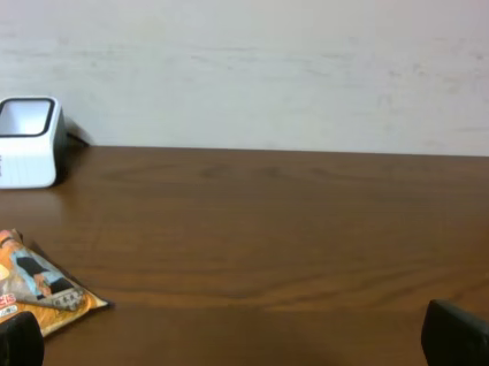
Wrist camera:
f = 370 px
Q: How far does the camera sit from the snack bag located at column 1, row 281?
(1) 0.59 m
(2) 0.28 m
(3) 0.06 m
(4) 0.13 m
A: (2)
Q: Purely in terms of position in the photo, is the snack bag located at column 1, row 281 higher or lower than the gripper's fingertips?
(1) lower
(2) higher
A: (2)
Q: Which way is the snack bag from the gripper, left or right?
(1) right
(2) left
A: (2)
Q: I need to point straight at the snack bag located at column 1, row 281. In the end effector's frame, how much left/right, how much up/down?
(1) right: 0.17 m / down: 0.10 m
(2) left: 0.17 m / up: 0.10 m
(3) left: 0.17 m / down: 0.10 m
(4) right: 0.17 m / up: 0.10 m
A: (3)
